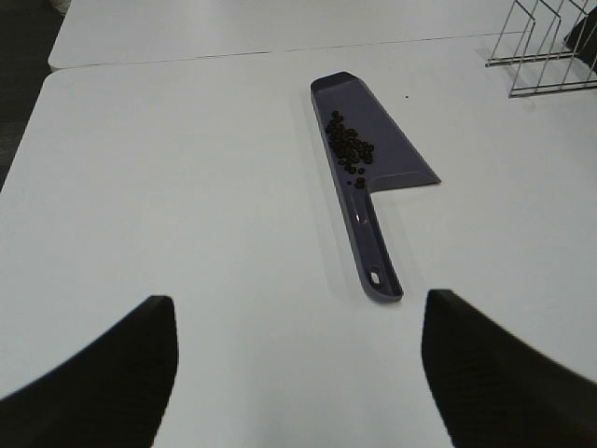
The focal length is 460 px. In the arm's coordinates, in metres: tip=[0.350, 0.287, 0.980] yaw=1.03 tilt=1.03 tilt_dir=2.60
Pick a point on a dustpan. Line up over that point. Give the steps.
Dustpan: at (392, 160)
Going straight down, the gripper lands: below the picture
Offset right in the picture ≈ 0.117 m
Offset up in the picture ≈ 0.320 m
Picture right, in the arm's axes = (cos(yaw), sin(yaw)) = (cos(1.03), sin(1.03)) = (0.515, 0.857)
Picture up, in the arm's axes = (-sin(yaw), cos(yaw)) = (-0.857, 0.515)
Move = offset right × picture right + offset up × picture up = 0.117 × (0.515, 0.857) + 0.320 × (-0.857, 0.515) = (-0.214, 0.265) m
Goal = tip + move = (0.350, 0.287) + (-0.214, 0.265) = (0.136, 0.552) m
Distance to move = √((-0.214)² + 0.265²) = 0.341 m
Lined up already (within 0.02 m)? 0.341 ≥ 0.02, so no
